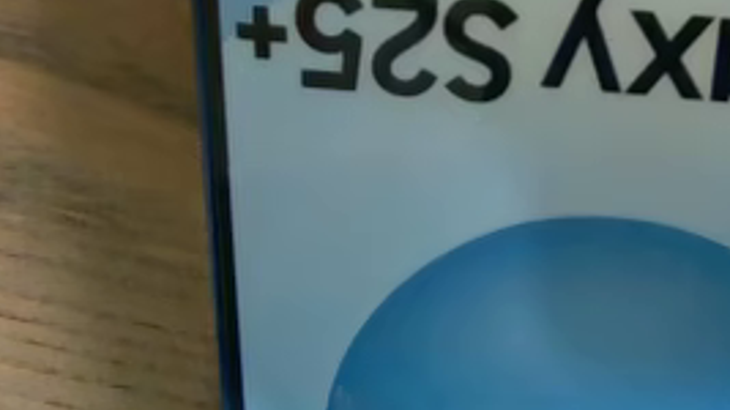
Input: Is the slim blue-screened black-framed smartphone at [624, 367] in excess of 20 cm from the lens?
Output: no
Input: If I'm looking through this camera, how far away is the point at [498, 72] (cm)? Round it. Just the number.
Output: 8
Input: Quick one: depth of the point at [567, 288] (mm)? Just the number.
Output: 81
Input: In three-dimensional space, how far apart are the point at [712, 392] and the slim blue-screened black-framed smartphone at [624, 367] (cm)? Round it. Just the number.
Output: 1
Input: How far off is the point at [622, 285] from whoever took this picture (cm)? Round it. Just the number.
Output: 8
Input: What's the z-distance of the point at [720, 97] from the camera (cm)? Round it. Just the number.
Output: 7
